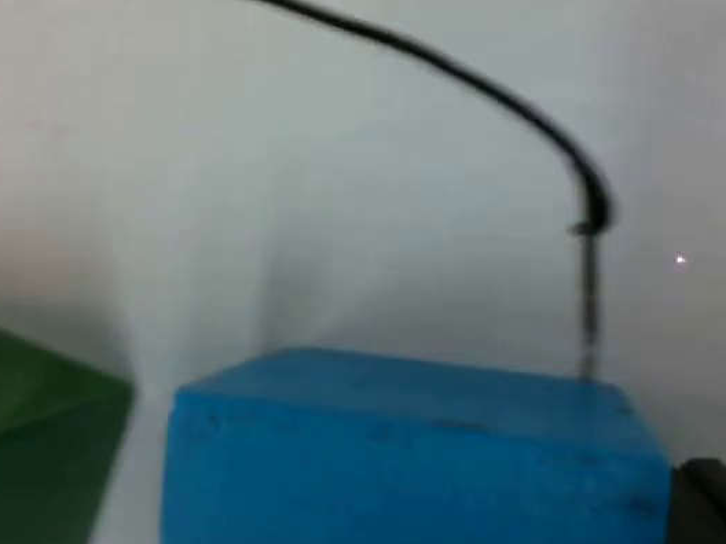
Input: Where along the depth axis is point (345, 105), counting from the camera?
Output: Approx. 13.6 cm
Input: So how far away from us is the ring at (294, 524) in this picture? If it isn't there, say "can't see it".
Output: can't see it
